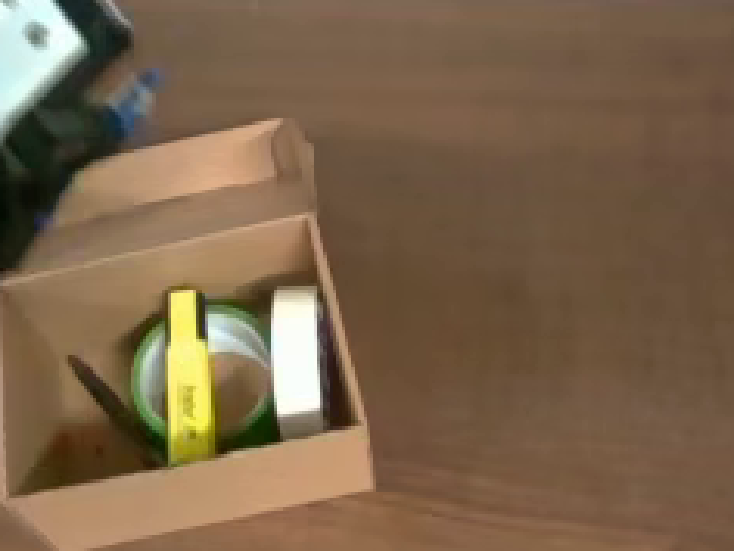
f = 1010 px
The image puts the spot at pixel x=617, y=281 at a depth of 664 millimetres.
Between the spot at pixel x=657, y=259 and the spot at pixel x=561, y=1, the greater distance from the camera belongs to the spot at pixel x=561, y=1.
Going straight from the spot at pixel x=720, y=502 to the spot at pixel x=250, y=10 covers 493 millimetres.
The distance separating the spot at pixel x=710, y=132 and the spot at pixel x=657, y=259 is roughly 111 millimetres.
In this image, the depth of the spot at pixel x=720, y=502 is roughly 589 millimetres.
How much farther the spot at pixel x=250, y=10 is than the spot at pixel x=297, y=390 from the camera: 263 millimetres.
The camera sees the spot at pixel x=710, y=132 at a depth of 721 millimetres.
